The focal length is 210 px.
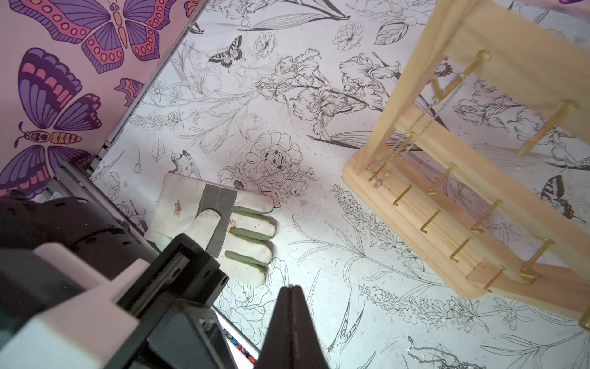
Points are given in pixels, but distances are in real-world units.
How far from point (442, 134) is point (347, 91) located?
0.252 m

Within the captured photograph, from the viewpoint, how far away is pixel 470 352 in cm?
28.4

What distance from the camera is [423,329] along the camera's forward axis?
29.9 cm

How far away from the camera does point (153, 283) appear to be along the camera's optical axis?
0.125m

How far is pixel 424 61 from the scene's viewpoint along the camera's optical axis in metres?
0.122

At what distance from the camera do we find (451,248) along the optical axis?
0.302 m

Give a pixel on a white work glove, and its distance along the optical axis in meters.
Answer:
(224, 224), 0.385 meters

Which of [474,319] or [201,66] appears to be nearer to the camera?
[474,319]

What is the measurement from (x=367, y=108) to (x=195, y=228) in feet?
1.247

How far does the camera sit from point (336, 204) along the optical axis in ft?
1.170

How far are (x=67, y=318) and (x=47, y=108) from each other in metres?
0.608

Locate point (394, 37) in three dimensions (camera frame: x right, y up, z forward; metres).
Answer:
(0.200, 0.255, 0.394)

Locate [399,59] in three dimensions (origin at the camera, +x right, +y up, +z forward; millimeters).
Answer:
(204, 210, 384)

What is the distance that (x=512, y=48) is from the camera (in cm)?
9.5

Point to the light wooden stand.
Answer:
(415, 205)

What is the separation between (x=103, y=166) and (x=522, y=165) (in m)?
0.799

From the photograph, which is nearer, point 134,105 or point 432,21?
point 432,21

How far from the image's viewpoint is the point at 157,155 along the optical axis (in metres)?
0.454

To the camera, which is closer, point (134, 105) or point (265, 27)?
point (265, 27)

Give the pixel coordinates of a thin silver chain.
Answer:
(415, 128)
